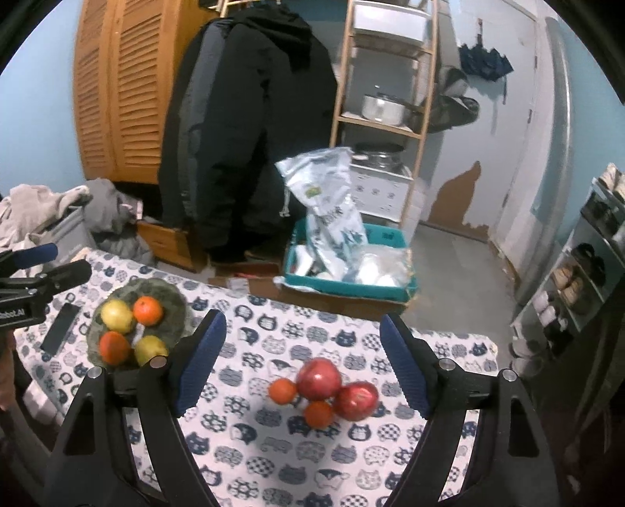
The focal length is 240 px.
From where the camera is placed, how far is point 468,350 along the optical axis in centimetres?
39.3

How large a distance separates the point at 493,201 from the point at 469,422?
5.502 feet

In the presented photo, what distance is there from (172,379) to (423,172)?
1.17 m

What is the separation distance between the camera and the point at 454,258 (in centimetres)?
133.5

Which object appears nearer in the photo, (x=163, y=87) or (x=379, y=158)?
(x=163, y=87)

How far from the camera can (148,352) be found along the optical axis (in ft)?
1.02

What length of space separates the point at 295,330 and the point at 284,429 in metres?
0.19

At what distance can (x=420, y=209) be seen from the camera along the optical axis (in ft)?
3.58

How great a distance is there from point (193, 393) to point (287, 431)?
320 millimetres

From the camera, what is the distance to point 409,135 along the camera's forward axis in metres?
0.65

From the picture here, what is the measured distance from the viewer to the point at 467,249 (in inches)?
56.40

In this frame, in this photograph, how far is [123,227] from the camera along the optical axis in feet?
2.71

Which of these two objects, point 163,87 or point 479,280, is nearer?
point 163,87

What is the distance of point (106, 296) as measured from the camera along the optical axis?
44.4 centimetres

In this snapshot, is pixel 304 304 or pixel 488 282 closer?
pixel 304 304

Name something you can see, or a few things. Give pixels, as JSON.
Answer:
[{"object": "black phone", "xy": [61, 328]}]

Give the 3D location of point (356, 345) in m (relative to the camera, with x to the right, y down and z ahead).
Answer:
(0.103, 0.176, 0.423)

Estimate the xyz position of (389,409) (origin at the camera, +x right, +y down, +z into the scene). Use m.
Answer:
(0.150, 0.270, 0.331)
